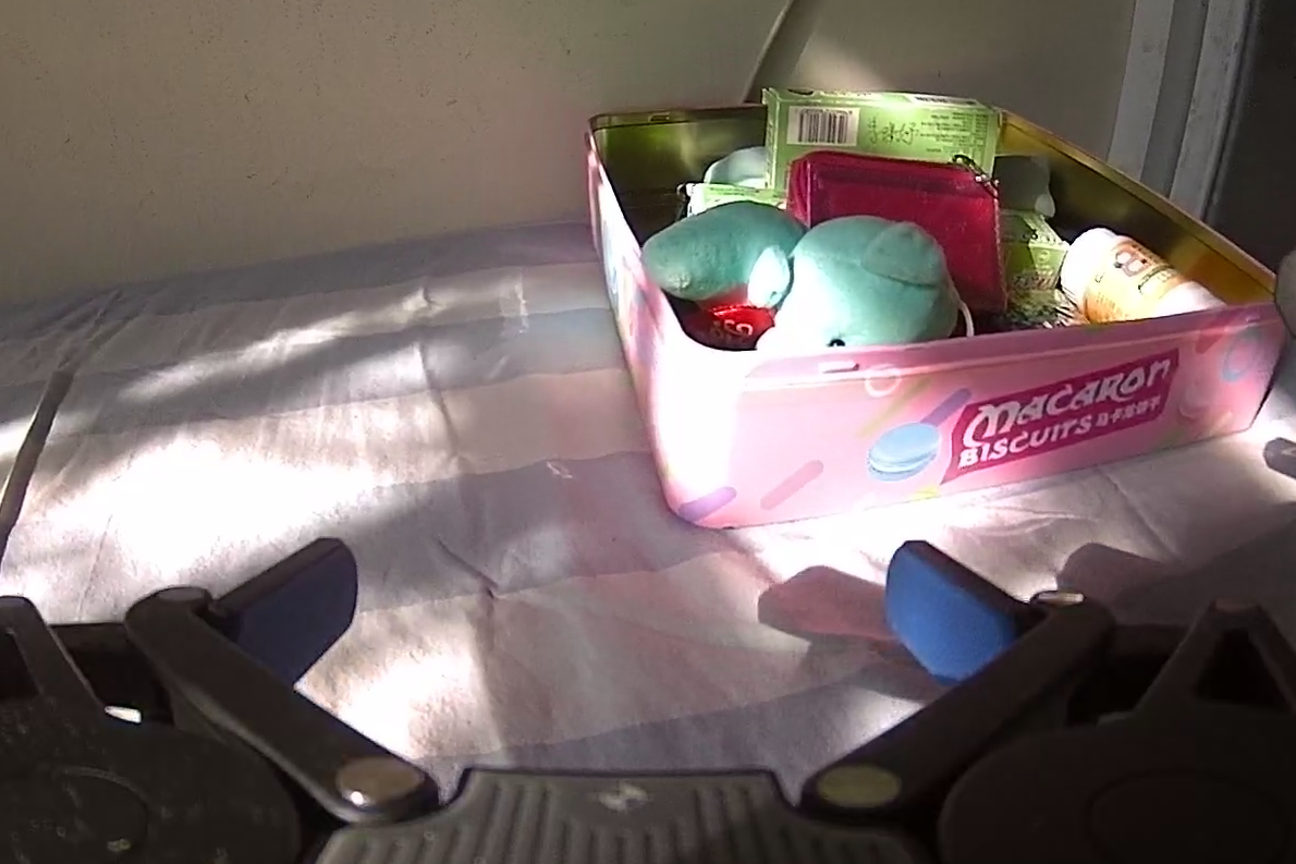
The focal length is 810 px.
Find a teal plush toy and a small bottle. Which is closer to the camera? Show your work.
Teal plush toy: at (853, 282), depth ≈ 26.5 cm
Small bottle: at (1113, 278), depth ≈ 35.0 cm
Compare the depths: 26.5 < 35.0
Closer to the camera: teal plush toy
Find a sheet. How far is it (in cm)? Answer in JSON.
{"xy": [429, 405], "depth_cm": 34.7}
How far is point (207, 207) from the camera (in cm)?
46.3
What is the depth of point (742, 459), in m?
0.261
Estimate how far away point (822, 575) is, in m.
0.257
